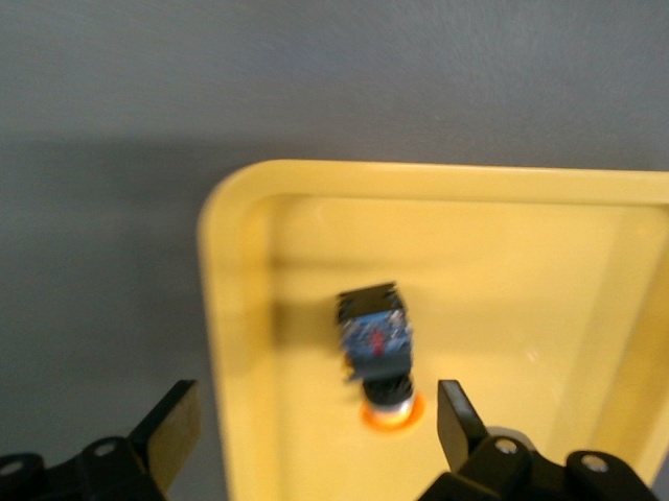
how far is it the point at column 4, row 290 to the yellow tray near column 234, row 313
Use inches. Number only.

5.5

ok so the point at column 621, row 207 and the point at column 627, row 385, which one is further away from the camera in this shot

point at column 627, row 385

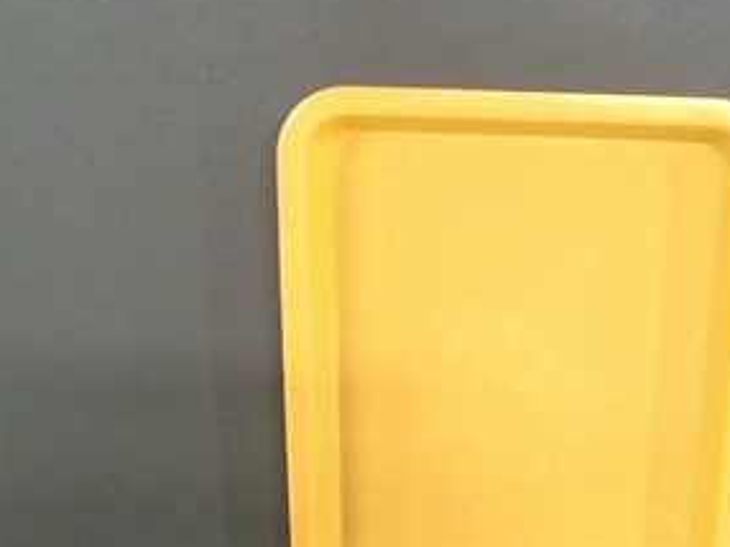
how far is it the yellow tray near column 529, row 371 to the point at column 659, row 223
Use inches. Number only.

4.4

